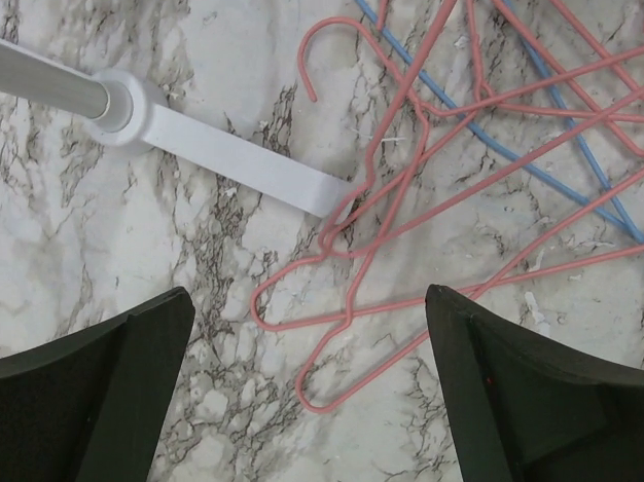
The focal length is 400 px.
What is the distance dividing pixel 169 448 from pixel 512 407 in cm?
34.1

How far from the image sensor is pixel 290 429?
31.6 cm

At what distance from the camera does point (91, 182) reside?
33.2cm

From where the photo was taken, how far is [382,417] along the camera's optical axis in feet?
0.982

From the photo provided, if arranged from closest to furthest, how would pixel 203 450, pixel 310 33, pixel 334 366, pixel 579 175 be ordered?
pixel 579 175 < pixel 310 33 < pixel 334 366 < pixel 203 450

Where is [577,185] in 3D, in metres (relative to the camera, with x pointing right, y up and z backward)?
(0.166, 0.036, -0.258)

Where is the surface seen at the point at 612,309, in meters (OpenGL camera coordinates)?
(0.192, -0.046, -0.260)

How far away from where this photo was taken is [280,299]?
1.008ft

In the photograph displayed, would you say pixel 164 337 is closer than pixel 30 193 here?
Yes

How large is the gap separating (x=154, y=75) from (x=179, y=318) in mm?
247

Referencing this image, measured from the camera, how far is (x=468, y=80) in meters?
0.266

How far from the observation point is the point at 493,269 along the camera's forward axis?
0.274 meters

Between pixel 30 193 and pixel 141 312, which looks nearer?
pixel 141 312

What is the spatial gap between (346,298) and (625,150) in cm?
20.4

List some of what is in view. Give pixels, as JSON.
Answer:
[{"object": "pink hanger hooks", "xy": [334, 300]}]

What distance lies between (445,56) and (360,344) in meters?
0.210

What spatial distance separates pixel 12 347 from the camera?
365 millimetres

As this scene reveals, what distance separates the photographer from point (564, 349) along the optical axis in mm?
85
